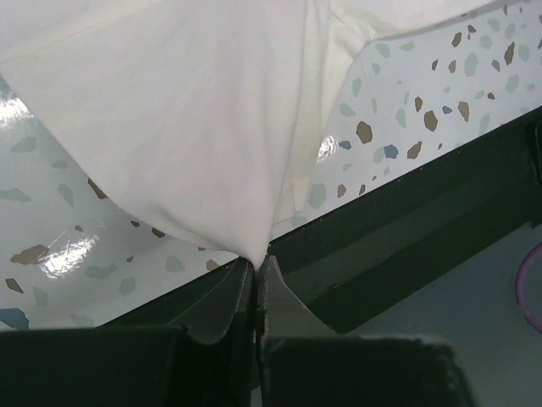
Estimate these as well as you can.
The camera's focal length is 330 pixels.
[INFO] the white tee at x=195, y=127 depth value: 21 centimeters
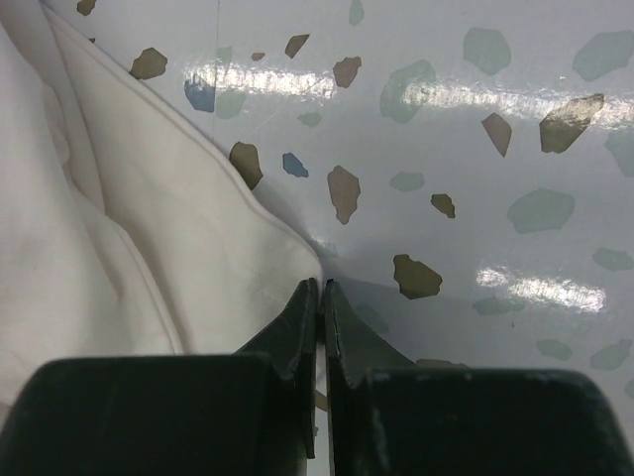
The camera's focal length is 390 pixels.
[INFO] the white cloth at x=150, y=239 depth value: 17 centimeters
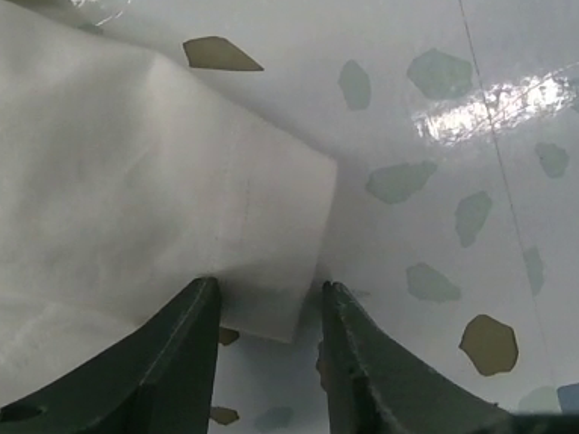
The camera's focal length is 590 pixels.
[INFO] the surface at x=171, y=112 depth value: 13 centimeters
